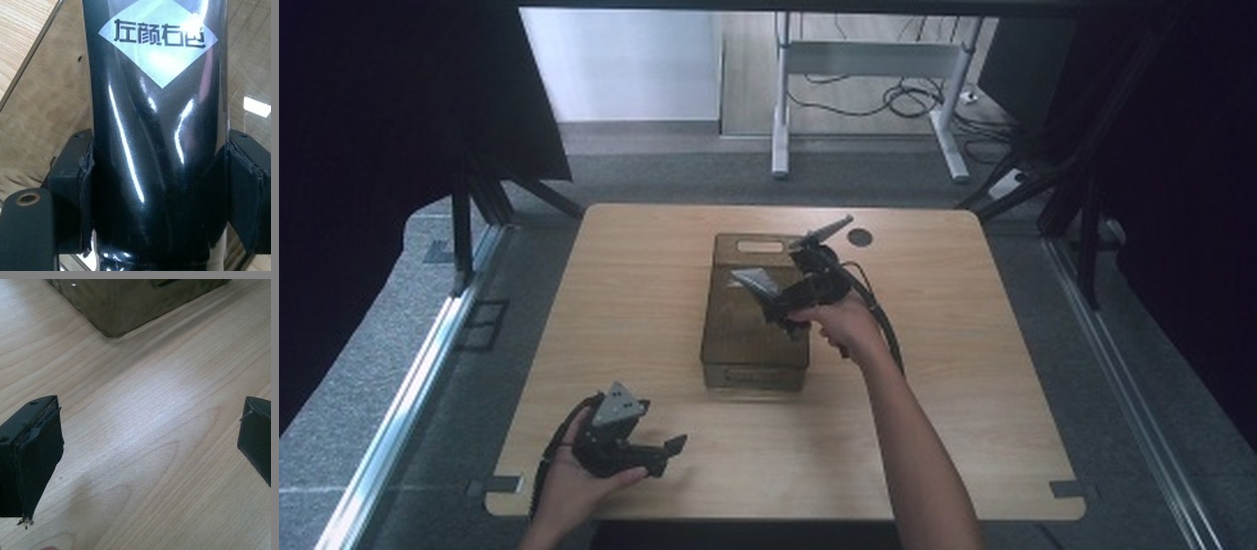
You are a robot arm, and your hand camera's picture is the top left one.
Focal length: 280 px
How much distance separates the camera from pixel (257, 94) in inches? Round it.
~7 in
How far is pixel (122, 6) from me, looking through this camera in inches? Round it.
~3 in
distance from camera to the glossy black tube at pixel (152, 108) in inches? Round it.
~3 in
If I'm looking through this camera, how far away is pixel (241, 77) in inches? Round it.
~7 in
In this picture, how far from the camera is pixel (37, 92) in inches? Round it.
~7 in
